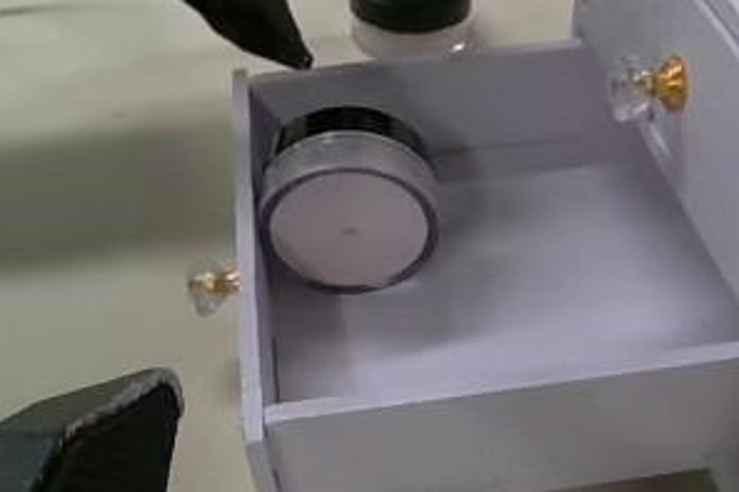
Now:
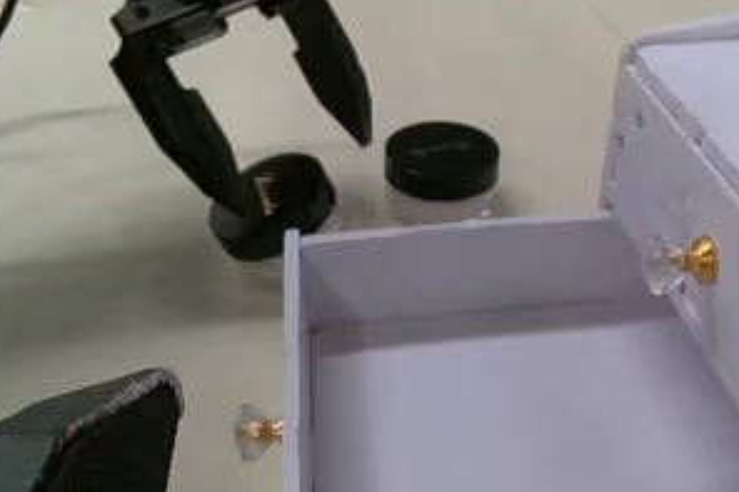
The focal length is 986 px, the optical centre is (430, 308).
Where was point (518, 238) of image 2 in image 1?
[485, 70]
